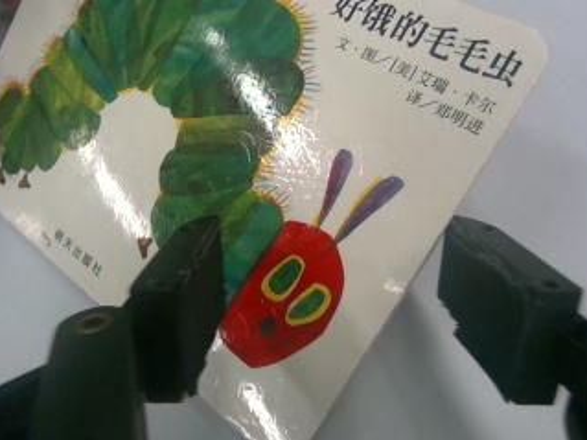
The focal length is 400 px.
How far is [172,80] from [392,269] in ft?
0.308

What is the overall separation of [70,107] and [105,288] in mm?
75

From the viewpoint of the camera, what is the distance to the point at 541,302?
0.066m

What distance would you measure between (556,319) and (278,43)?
0.093 m

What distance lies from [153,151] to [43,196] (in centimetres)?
6.3

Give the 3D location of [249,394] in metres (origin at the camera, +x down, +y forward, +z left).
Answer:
(0.043, 0.098, 0.011)

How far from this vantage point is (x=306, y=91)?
4.15 inches

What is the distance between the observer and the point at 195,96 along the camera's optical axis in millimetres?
125

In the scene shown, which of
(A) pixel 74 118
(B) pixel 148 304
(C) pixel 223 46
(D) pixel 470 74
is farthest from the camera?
(A) pixel 74 118

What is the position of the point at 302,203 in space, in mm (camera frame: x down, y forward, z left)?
(-4, 100, -2)

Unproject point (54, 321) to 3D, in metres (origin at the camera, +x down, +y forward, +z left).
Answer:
(0.038, 0.148, 0.089)

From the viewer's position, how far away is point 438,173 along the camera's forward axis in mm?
90

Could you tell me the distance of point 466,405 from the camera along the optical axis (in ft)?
0.385

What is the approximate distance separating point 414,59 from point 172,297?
0.076 meters

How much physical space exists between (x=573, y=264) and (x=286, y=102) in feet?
0.349

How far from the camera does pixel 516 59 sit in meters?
0.088

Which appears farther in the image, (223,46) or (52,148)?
(52,148)

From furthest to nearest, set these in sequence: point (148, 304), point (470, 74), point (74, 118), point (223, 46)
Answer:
point (74, 118)
point (223, 46)
point (470, 74)
point (148, 304)

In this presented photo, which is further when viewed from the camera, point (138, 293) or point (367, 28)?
point (367, 28)

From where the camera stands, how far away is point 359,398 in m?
0.122

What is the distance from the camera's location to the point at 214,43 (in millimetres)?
123

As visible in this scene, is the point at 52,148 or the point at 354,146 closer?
the point at 354,146

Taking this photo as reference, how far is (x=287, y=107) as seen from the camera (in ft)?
0.352
